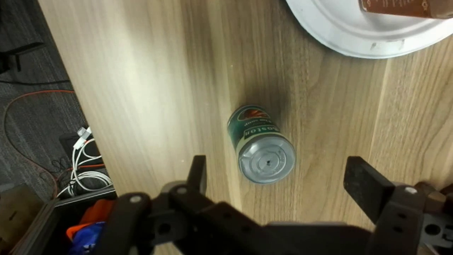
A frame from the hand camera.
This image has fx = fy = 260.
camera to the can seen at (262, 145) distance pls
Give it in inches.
From the lens, the can seen at (262, 145) is about 7.6 inches away.

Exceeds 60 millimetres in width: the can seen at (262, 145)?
Nope

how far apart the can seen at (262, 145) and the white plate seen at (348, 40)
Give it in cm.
distance from the can seen at (262, 145) to the white plate seen at (348, 40) is roughly 11.3 centimetres

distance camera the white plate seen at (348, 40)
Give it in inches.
The white plate seen at (348, 40) has a depth from the camera of 8.3 inches.

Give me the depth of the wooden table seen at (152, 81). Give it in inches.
The camera is separated from the wooden table seen at (152, 81) by 8.8 inches.

